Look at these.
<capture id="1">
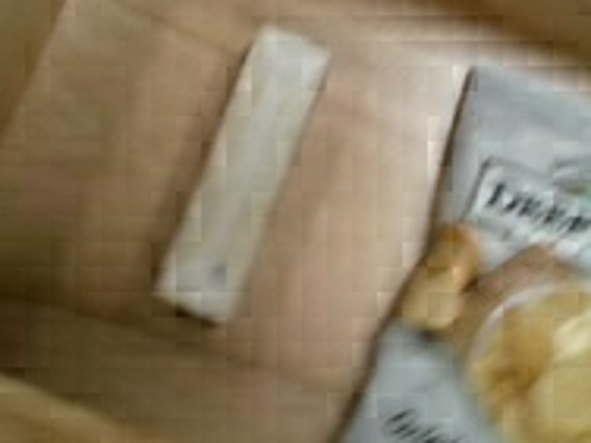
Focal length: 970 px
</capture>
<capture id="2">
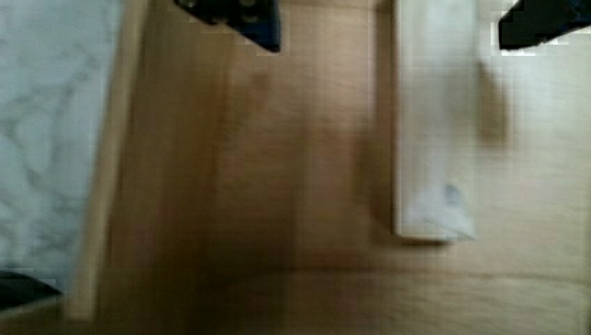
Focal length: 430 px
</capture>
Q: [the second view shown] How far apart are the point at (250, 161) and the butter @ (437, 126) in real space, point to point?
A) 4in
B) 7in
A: A
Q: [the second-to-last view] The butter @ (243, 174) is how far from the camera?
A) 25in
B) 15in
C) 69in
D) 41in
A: B
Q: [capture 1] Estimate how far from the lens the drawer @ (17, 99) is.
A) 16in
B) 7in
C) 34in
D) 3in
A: A
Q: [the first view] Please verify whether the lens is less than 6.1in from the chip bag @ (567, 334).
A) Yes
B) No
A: B
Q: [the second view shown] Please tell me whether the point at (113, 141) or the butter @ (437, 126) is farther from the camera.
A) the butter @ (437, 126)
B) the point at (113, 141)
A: A
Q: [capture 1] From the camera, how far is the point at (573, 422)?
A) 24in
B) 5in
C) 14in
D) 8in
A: C
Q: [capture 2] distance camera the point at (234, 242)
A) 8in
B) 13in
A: A
